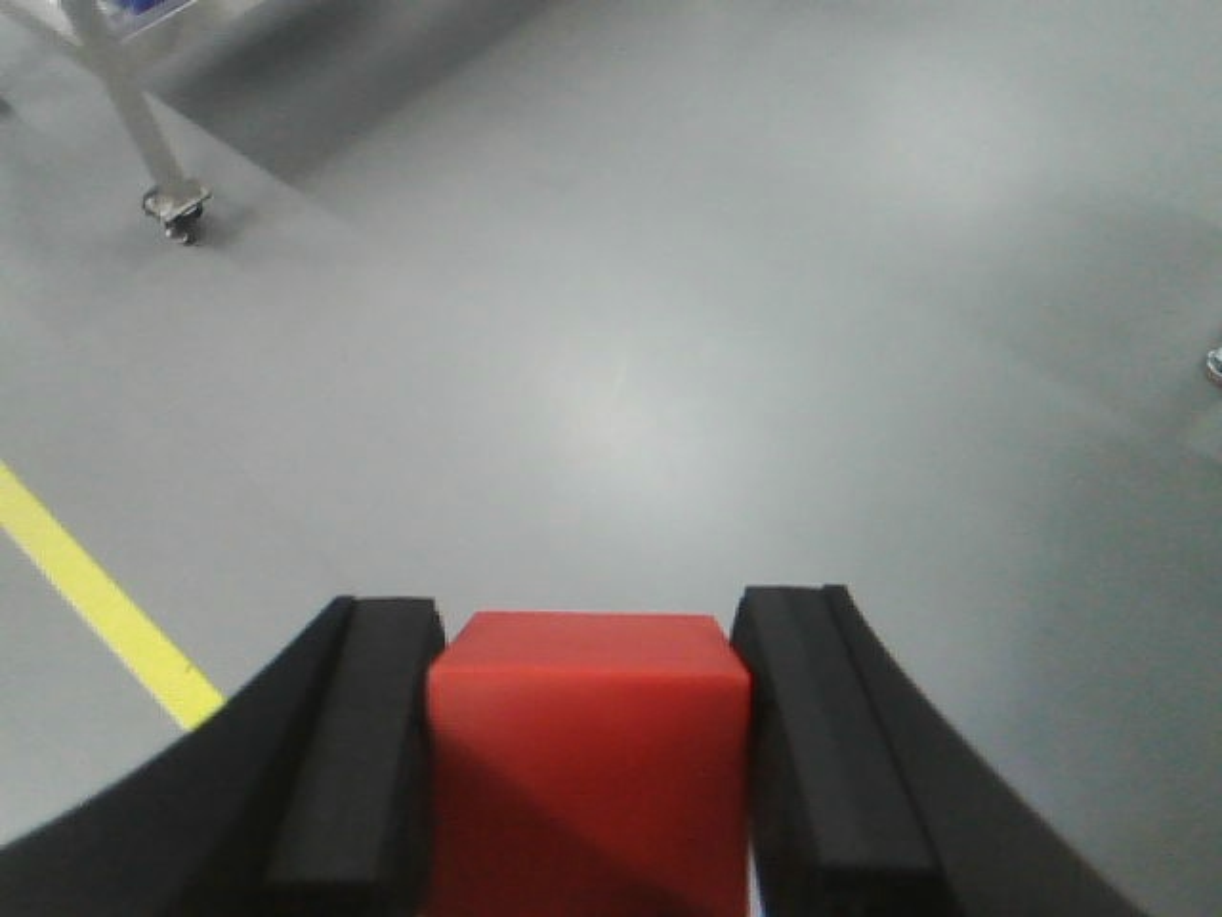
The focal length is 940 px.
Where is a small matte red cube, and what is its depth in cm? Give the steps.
Position in the image: (592, 730)
Opposite edges: (433, 763), (744, 766)
Apparent size = sqrt((744 - 433)^2 + (766 - 763)^2) = 311 px
Real size: about 3.6 cm
Depth = focal length * real size / apparent size = 940 * 3.6 / 311 = 10.9 cm
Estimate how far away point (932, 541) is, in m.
1.272
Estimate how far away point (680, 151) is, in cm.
173.6
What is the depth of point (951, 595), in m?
1.226
